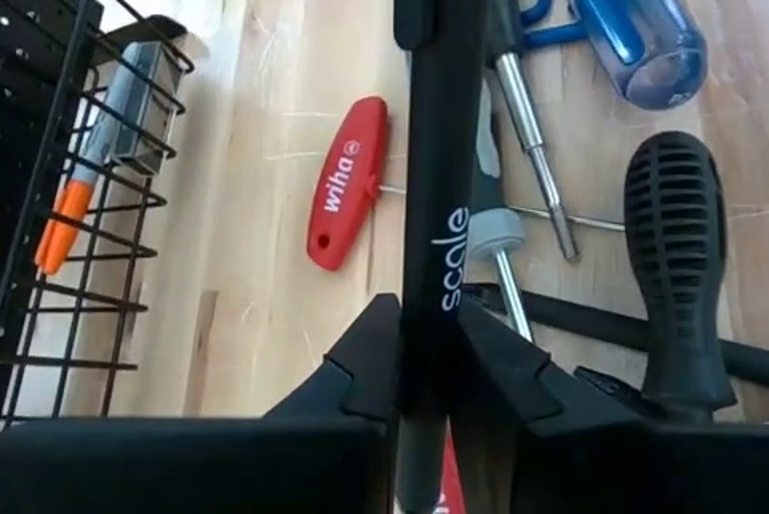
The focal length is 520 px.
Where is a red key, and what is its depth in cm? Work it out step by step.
Position in the image: (347, 180)
Endpoints: (325, 269), (374, 97)
Apparent size = sqrt((374 - 325)^2 + (269 - 97)^2) = 179 px
True size ≈ 7.9 cm
Distance from the camera = focal length * true size / apparent size = 520 * 7.9 / 179 = 22.9 cm
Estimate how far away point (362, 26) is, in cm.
26.3
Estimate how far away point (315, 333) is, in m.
0.221
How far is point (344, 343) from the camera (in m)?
0.081
